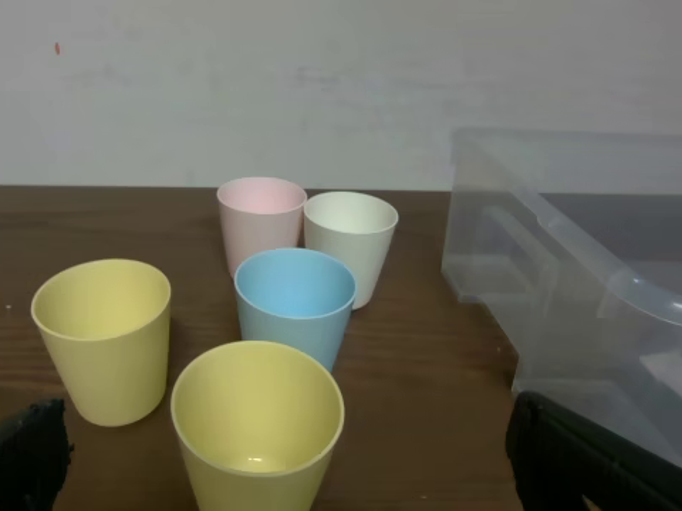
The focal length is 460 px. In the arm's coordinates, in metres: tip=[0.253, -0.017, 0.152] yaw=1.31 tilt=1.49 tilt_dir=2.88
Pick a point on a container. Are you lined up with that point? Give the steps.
Container: pixel (617, 270)
Spot straight below the gripper: below the picture
Error right in the picture ≈ 0.167 m
Error up in the picture ≈ 0.124 m
Picture right, in the arm's axes = (cos(yaw), sin(yaw)) = (cos(1.31), sin(1.31)) = (0.258, 0.966)
Picture up, in the arm's axes = (-sin(yaw), cos(yaw)) = (-0.966, 0.258)
Move = error right × picture right + error up × picture up = 0.167 × (0.258, 0.966) + 0.124 × (-0.966, 0.258) = (-0.077, 0.193) m
Target = tip + move = (0.253, -0.017) + (-0.077, 0.193) = (0.176, 0.176) m
Distance to move = √((-0.077)² + 0.193²) = 0.208 m
Lined up (within 0.02 m)? 0.208 ≥ 0.02, so no
